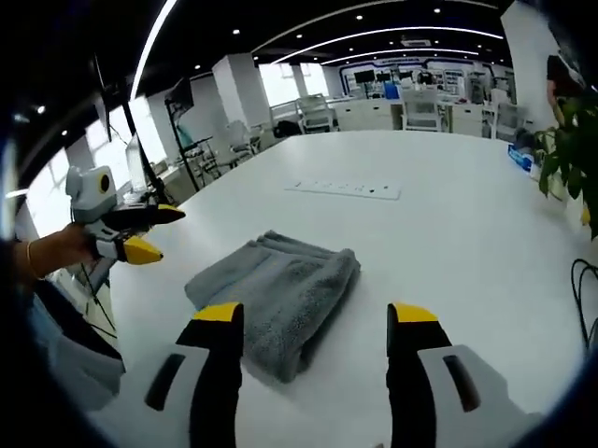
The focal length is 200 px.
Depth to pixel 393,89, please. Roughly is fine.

98 inches.

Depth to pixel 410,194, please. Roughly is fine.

14 inches.

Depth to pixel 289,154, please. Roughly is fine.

32 inches.

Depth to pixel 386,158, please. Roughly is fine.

21 inches.

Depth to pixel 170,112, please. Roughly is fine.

54 inches.

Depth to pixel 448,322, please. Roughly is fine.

6 inches.

